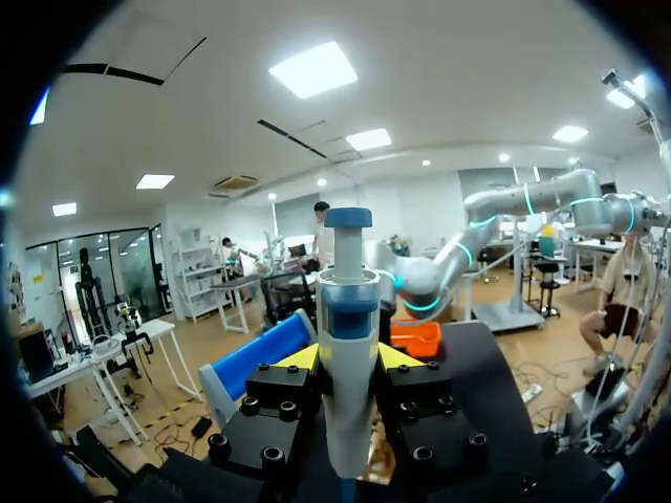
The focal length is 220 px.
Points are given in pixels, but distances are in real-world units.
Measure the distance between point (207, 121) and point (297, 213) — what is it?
4.592 m

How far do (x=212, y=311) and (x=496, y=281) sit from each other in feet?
19.593

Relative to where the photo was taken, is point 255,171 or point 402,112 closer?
point 402,112

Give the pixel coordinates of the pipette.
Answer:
(346, 304)

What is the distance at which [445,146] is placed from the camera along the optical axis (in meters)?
3.316

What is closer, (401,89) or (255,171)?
(401,89)

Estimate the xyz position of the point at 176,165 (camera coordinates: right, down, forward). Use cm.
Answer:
(-242.0, -138.4, 228.2)

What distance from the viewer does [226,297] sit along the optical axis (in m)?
4.661

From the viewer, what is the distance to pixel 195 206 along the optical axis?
417.9 cm

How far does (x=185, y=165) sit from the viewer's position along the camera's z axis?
2.389 metres

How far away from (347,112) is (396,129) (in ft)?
3.112

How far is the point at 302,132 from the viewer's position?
2538 millimetres

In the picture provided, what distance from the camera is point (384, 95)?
1867 mm

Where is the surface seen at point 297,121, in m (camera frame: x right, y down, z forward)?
(-0.570, -1.656, 2.204)

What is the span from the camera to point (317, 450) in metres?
0.353

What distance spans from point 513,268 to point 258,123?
18.479 feet

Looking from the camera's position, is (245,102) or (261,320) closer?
(245,102)

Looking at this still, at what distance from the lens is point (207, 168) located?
110.22 inches
